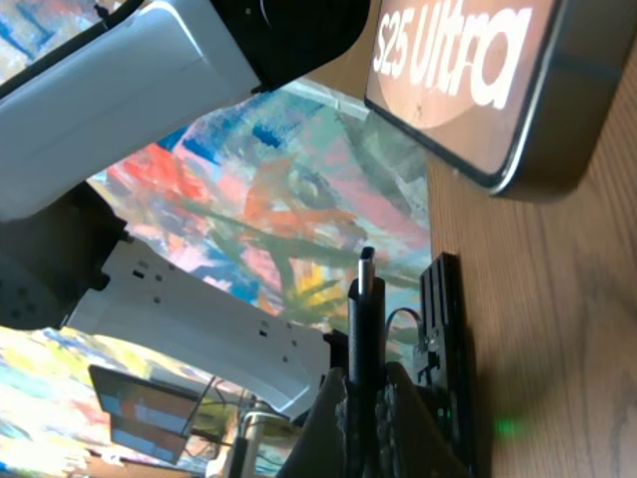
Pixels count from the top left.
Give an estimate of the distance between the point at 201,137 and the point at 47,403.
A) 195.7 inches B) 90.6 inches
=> B
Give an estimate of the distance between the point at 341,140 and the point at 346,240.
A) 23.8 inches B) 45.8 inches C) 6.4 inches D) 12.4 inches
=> D
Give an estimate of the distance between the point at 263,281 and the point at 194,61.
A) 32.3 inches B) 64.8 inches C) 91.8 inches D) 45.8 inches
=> D
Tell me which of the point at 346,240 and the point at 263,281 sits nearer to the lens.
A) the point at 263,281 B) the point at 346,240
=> B
